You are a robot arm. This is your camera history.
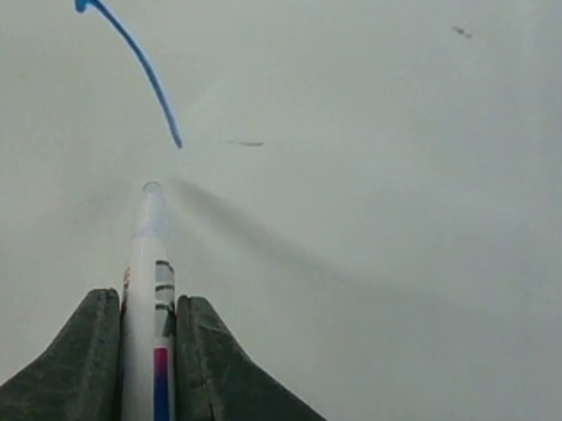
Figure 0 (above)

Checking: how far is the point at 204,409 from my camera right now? 89 mm
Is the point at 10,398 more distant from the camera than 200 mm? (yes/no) No
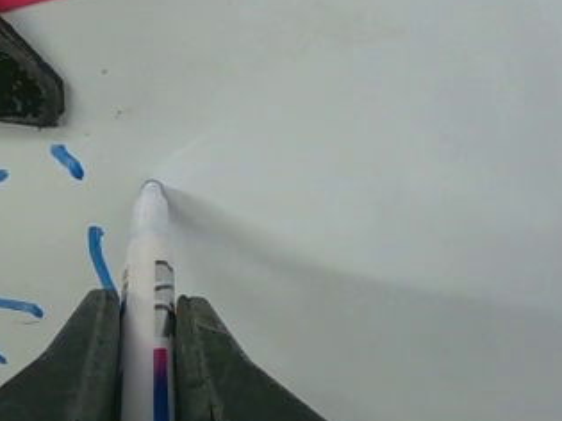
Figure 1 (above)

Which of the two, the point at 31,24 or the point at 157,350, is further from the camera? The point at 31,24
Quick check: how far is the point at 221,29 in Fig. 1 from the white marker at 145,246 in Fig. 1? 51 mm
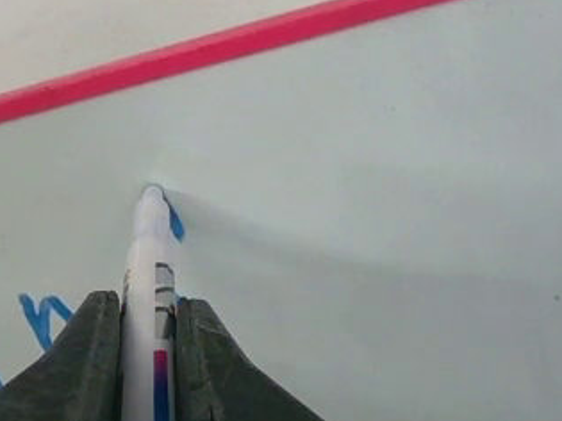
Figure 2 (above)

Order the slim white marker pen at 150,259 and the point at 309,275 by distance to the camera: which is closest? The slim white marker pen at 150,259
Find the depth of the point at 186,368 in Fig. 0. 104 mm
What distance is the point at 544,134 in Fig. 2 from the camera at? 175 mm
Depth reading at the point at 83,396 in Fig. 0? 90 mm
